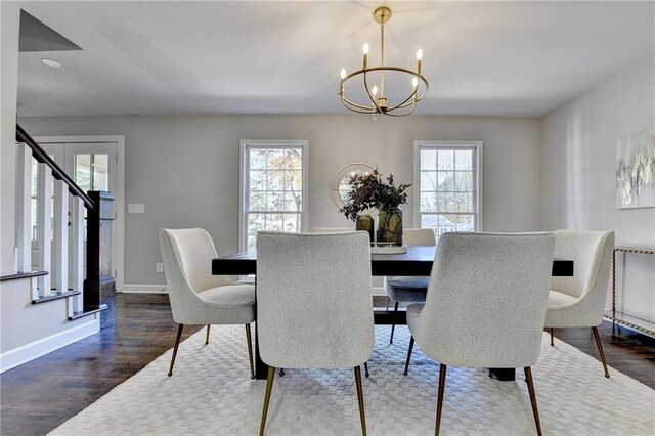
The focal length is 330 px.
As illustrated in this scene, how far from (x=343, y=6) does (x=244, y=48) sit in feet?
3.11

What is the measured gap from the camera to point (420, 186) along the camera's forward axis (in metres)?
4.38

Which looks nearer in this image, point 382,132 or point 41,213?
point 41,213

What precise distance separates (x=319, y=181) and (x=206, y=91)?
5.57 feet

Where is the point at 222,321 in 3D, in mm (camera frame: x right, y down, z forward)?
(-584, 579, 1849)

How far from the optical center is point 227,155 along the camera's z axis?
4441mm

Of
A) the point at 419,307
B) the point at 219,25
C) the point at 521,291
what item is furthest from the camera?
the point at 219,25

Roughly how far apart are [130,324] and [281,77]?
8.86 ft

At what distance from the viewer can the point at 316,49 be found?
2676 mm

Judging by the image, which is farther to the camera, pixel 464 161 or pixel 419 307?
pixel 464 161

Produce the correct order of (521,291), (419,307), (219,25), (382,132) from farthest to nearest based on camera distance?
(382,132) → (219,25) → (419,307) → (521,291)

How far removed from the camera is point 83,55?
112 inches

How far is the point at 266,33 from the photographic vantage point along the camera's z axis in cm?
246

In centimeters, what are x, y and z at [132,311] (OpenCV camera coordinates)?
(-204, 98, 346)

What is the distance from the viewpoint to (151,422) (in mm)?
1517

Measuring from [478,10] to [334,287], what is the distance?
2.08m

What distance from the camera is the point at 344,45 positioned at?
261 centimetres

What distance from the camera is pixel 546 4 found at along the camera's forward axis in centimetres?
211

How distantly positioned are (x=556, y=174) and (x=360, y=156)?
7.86ft

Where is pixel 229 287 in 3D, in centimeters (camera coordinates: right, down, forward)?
(-68, 48, 231)

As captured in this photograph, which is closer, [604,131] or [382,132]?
[604,131]

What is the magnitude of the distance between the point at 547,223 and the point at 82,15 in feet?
16.8

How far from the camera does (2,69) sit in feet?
6.63
